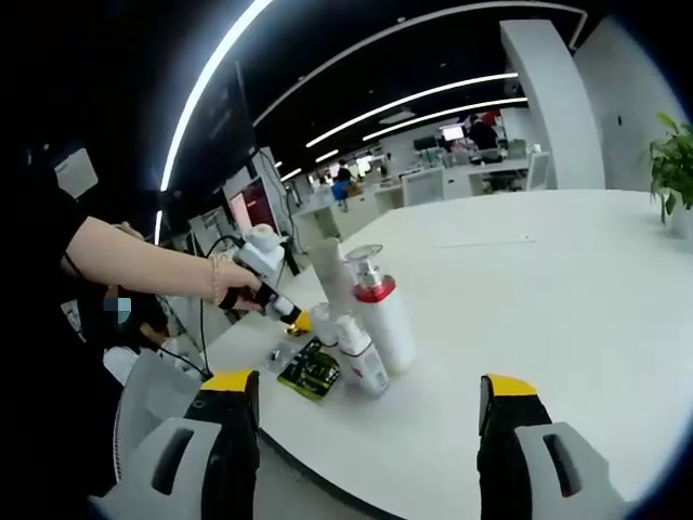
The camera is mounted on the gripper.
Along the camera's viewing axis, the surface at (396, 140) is 515.0 centimetres out.
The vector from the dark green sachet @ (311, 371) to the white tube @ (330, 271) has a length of 17.8 centimetres.
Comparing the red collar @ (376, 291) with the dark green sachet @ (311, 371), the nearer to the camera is the red collar.
